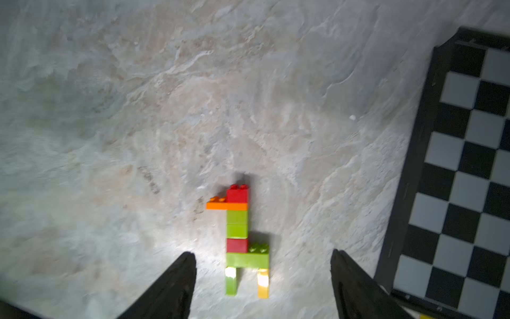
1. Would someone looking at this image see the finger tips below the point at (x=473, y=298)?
No.
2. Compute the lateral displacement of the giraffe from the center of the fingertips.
Left: 34 mm.
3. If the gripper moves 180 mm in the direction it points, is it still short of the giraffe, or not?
No.
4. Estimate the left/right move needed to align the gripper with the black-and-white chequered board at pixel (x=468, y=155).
Right: 278 mm.
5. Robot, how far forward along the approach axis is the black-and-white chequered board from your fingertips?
155 mm.
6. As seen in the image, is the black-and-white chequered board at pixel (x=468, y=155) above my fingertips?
Yes.
